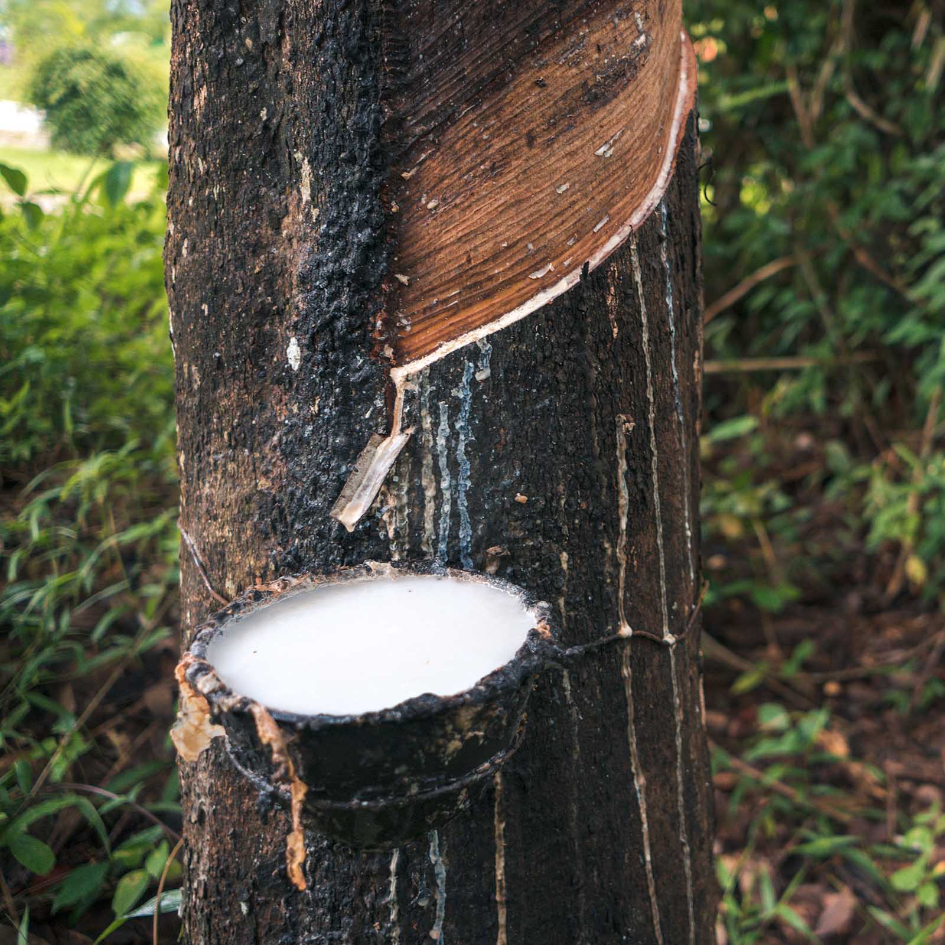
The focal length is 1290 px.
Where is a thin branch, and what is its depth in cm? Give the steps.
Position in the image: (915, 494)
Endpoints: (888, 602), (938, 387)
Apparent span = sqrt((938 - 888)**2 + (602 - 387)**2) = 221 px
True span ~ 18.8 cm
Distance from the camera = focal length * true span / apparent span = 1290 * 18.8 / 221 = 109.7 cm
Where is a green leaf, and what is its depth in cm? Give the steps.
Position in the image: (825, 846)
Endpoints: (795, 851), (858, 839)
Apparent span = sqrt((858 - 795)**2 + (851 - 839)**2) = 64 px
True span ~ 4.2 cm
Distance from the camera = focal length * true span / apparent span = 1290 * 4.2 / 64 = 84.7 cm
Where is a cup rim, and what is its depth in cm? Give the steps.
Position in the image: (401, 711)
Endpoints: (183, 654), (555, 640)
Apparent span = sqrt((555 - 183)**2 + (654 - 640)**2) = 372 px
True span ~ 14.2 cm
Distance from the camera = focal length * true span / apparent span = 1290 * 14.2 / 372 = 49.2 cm
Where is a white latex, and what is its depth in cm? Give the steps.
Position in the image: (368, 645)
Endpoints: (212, 664), (533, 622)
Apparent span = sqrt((533 - 212)**2 + (664 - 622)**2) = 324 px
True span ~ 12.8 cm
Distance from the camera = focal length * true span / apparent span = 1290 * 12.8 / 324 = 51.0 cm
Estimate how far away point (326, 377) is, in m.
0.558
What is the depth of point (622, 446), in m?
0.581
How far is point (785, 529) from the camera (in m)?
1.183
